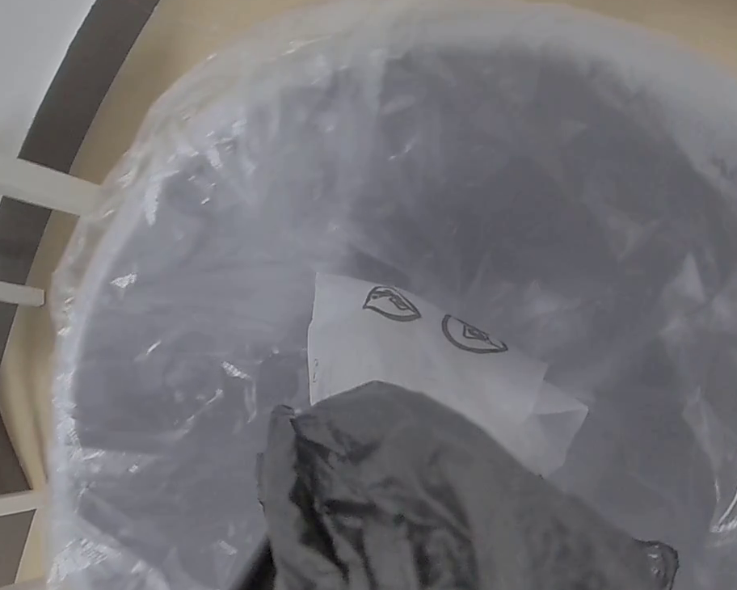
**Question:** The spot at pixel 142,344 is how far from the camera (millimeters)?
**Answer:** 129 millimeters

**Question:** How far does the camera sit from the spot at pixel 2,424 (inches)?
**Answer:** 24.0 inches

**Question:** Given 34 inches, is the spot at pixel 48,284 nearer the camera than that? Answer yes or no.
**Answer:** Yes

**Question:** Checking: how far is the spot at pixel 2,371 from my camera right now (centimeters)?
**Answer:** 64.2 centimeters

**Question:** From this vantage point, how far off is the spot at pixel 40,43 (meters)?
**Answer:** 0.444 meters

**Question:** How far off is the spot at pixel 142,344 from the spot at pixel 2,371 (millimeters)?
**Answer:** 839 millimeters

